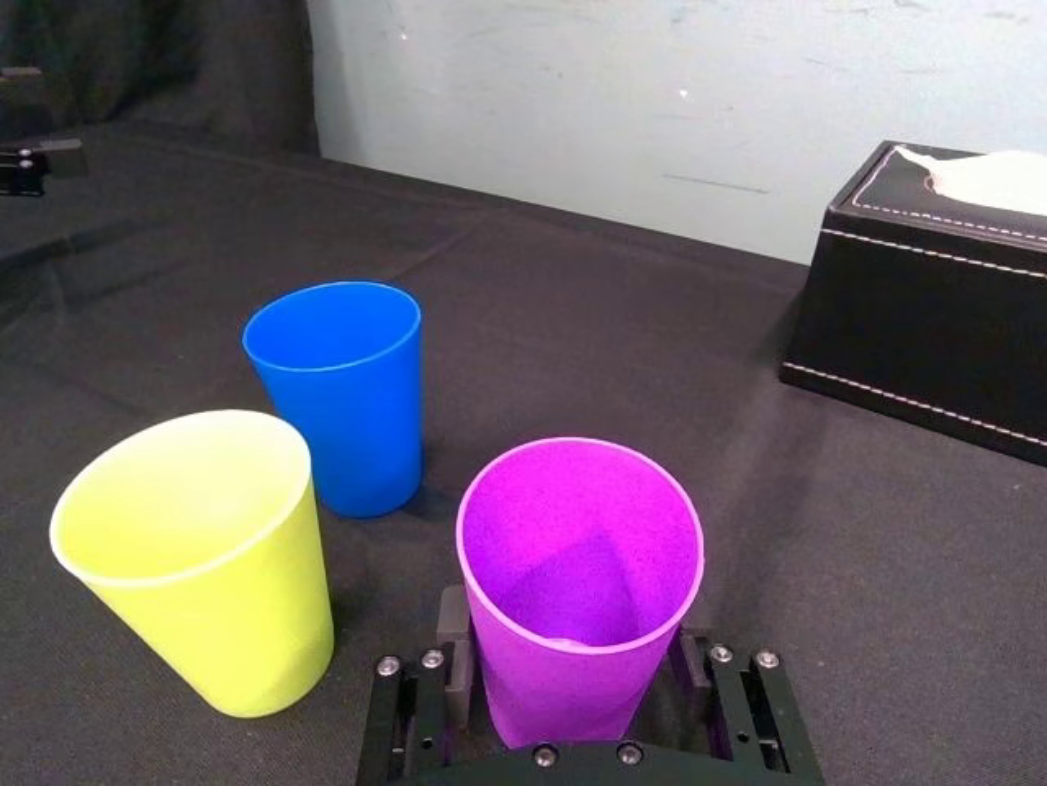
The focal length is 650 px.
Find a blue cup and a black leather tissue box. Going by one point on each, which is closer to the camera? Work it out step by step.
Blue cup: pixel (336, 395), depth: about 22.1 cm
Black leather tissue box: pixel (933, 293), depth: about 27.6 cm
Compare the depths: 22.1 < 27.6
Closer: blue cup
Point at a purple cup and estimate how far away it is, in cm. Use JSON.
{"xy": [583, 557], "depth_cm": 18.3}
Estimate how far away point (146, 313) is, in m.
0.409
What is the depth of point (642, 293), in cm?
42.0
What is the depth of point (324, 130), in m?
1.030
